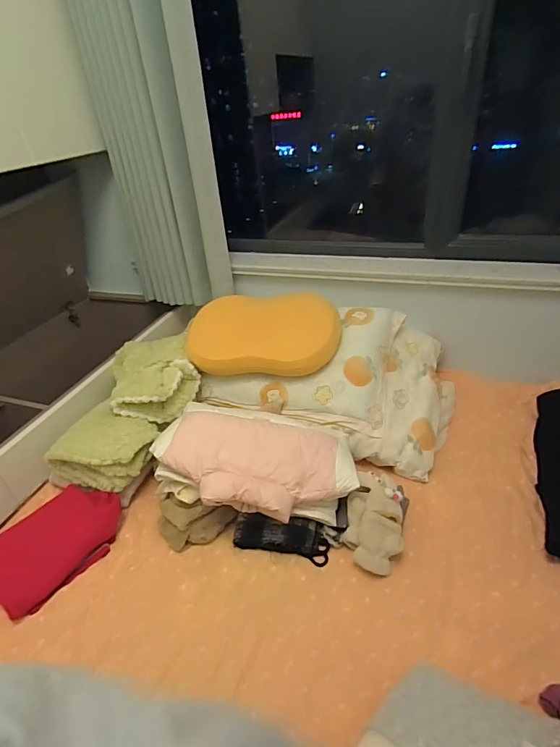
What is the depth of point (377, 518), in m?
1.00
